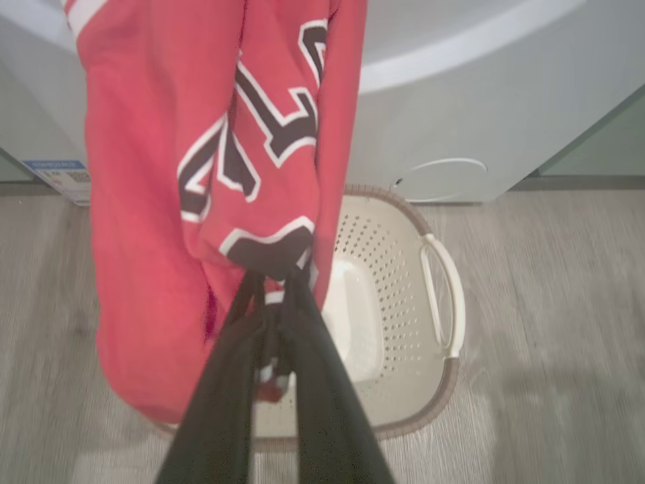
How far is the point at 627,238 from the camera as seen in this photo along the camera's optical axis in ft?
1.858

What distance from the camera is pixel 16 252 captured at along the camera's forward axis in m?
0.464

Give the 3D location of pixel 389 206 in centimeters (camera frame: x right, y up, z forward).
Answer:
(7.1, 3.8, 36.8)

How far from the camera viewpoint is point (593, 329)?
50.3cm

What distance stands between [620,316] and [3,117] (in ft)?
2.686

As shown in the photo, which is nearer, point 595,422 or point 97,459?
point 97,459

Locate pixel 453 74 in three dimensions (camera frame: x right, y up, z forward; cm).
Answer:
(10.4, 13.4, 27.9)

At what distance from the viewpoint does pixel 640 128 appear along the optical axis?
0.386 meters

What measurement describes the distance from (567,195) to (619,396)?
313mm

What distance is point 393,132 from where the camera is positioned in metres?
0.343

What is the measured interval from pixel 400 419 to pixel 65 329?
0.461 metres

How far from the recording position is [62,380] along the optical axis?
1.326 ft

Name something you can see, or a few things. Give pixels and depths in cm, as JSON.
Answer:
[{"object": "basket", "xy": [393, 269], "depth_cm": 41.5}]

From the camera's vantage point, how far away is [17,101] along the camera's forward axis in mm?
265

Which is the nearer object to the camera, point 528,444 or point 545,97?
point 545,97

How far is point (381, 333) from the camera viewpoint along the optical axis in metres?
0.453

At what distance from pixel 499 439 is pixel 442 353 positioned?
0.750 ft
